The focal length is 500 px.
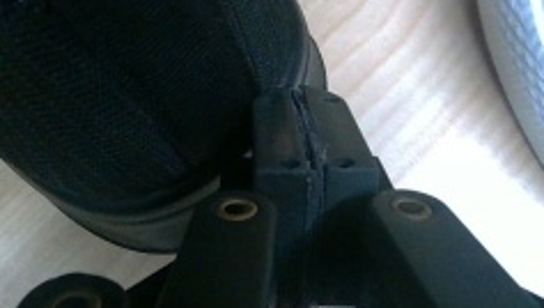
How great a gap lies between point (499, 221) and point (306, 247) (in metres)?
0.097

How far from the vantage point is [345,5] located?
6.70 inches

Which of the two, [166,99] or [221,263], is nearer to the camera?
[221,263]

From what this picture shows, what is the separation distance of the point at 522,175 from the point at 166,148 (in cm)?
11.5

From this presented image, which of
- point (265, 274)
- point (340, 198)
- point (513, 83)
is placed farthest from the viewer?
point (513, 83)

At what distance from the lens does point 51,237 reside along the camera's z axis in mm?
156

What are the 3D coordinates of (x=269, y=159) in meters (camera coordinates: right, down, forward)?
(0.000, 0.001, 0.083)

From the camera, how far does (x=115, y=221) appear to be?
12.5cm

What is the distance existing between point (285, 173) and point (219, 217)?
0.046 ft

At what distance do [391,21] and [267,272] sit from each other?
0.422 feet

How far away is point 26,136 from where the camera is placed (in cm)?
9.6

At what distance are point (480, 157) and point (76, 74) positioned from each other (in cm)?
12.7

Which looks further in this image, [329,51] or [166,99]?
[329,51]

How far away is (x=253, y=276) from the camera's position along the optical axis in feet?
0.203

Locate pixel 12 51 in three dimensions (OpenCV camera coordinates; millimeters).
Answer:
(-43, -17, 78)

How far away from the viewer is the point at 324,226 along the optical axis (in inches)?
3.35

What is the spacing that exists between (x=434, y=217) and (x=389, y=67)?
10.1cm

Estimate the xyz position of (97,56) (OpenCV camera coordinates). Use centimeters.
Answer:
(-3.1, -1.7, 8.5)

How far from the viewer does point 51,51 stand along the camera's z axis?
81 millimetres

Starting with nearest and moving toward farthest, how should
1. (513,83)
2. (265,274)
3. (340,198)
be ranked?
(265,274) < (340,198) < (513,83)

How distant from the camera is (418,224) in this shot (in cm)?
7.2

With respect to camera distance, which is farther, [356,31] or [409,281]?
[356,31]

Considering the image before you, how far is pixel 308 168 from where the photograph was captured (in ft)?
0.268
